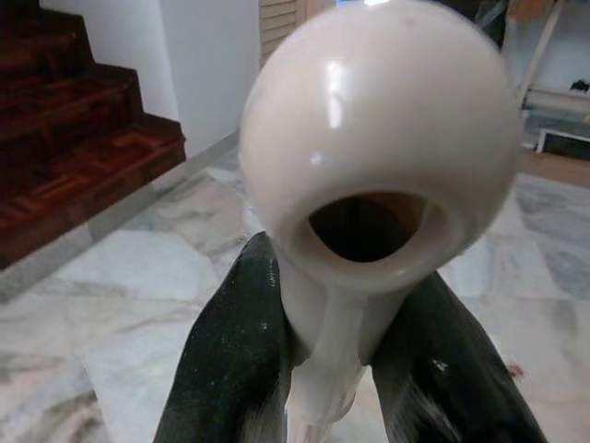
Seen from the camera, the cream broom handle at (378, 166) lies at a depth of 2.0 inches.
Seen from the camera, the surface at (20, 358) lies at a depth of 35.6 inches.
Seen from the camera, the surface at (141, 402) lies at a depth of 32.9 inches.
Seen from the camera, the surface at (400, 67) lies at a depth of 1.9 inches.
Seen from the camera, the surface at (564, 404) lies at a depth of 33.0 inches.
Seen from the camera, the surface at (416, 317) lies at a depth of 2.5 inches.
